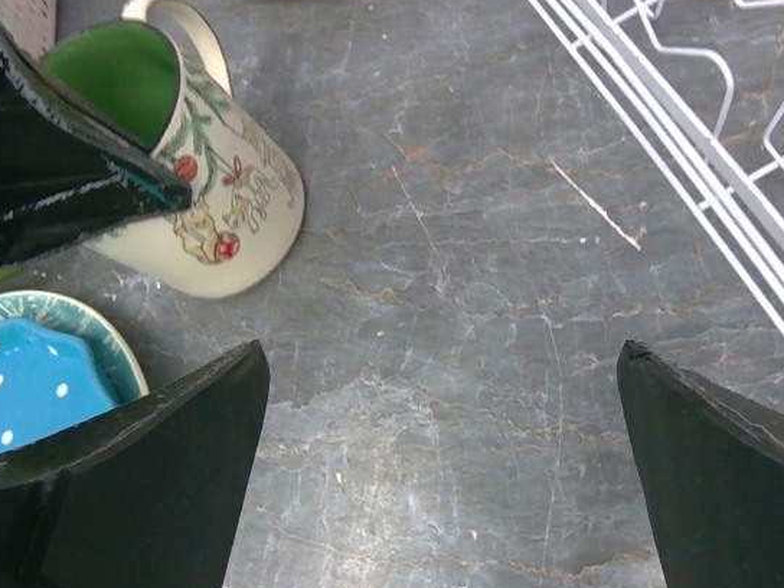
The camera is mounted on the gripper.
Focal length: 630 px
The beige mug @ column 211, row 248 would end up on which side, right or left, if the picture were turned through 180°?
right
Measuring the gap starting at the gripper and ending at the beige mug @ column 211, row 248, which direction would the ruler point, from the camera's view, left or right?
left
